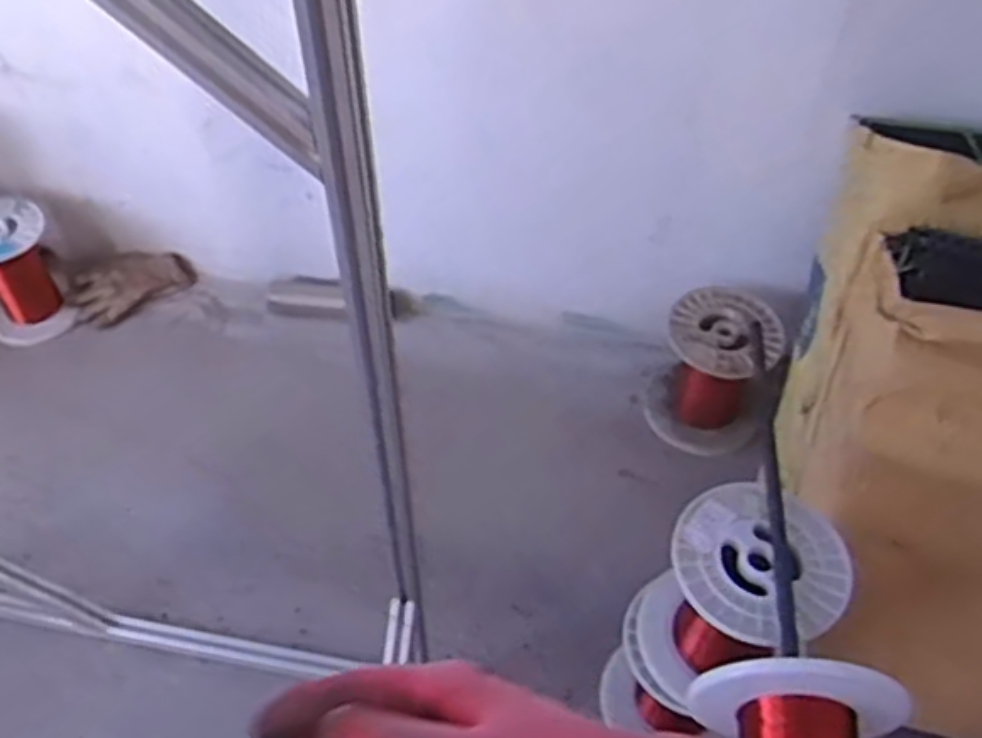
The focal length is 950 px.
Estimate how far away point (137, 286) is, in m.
1.84
